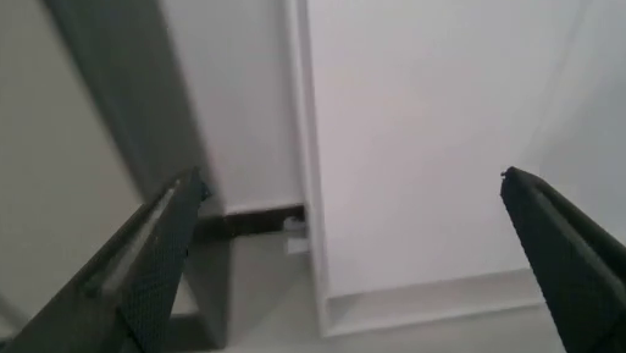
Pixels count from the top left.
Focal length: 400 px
**Question:** Which sits closer to the camera, pixel column 280, row 174 or pixel column 68, row 126, in this frame?
**Answer:** Pixel column 68, row 126

**Question:** How far from the camera would you say pixel column 502, row 329 is?
**Answer:** ~67.9 cm

**Question:** Checking: how far is pixel column 38, row 115 from pixel column 280, row 174?
**Answer:** ~47.1 cm

**Question:** depth of pixel column 515, row 321
**Answer:** ~68.6 cm

**Question:** How far is pixel column 253, row 117 to pixel column 515, row 321?
**Answer:** ~58.6 cm

**Question:** Roughly how far is pixel column 302, row 279 from pixel column 68, row 126 in the actual scene?
**Answer:** ~52.4 cm

**Question:** When you look at this photo, can you tell me which of the two, pixel column 38, row 115 or pixel column 302, row 279, is positioned farther away from the camera that took it?
**Answer:** Pixel column 302, row 279

